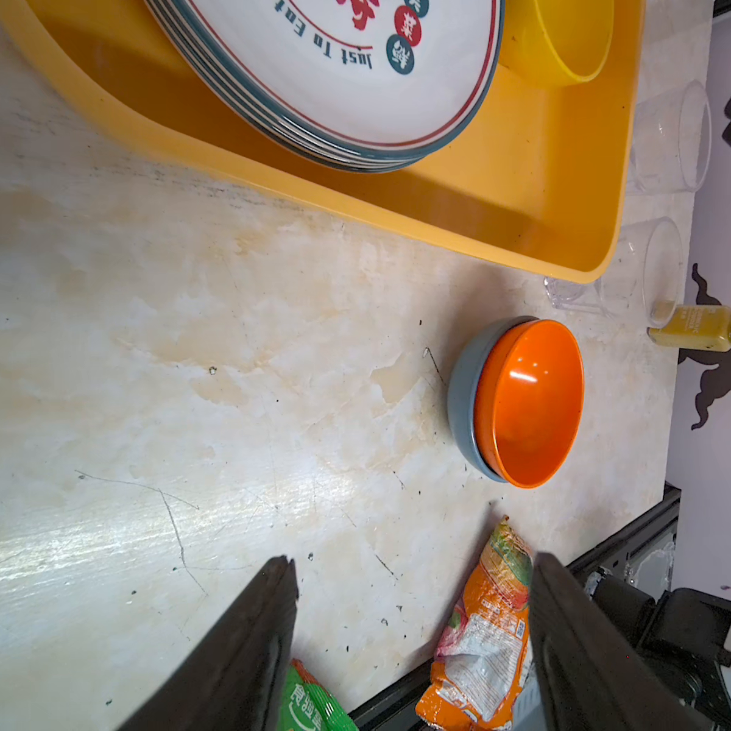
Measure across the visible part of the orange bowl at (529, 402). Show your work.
Physical size ≈ 11.3 cm
Edge pixels: (514, 484), (544, 320)
Apparent size = √((544 − 514)² + (484 − 320)²) = 167 px
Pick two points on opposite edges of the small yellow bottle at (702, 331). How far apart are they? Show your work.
Physical size ≈ 5.2 cm
Edge pixels: (702, 305), (702, 349)
Apparent size = 349 − 305 = 44 px
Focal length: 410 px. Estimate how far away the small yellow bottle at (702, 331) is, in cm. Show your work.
Depth = focal length × physical size ÷ apparent size = 410 × 5.2 ÷ 44 = 48.5 cm
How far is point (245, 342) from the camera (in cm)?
21.4
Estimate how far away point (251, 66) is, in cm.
16.3
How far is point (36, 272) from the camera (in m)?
0.160
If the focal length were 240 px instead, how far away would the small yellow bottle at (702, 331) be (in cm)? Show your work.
Depth = focal length × physical size ÷ apparent size = 240 × 5.2 ÷ 44 = 28.4 cm
